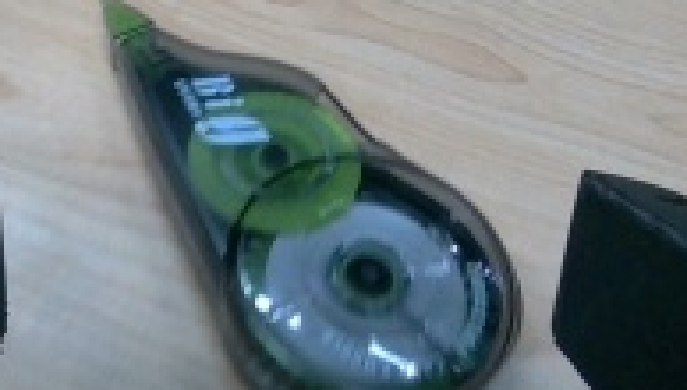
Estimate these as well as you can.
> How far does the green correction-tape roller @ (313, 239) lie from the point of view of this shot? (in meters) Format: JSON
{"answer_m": 0.128}
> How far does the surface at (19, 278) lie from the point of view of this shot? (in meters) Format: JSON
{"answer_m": 0.127}
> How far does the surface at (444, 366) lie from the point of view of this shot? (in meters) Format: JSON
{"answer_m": 0.121}
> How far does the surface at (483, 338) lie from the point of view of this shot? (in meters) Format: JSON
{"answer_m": 0.124}
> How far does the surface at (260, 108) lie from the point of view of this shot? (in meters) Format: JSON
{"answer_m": 0.141}
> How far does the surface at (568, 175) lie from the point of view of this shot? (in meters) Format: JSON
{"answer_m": 0.168}
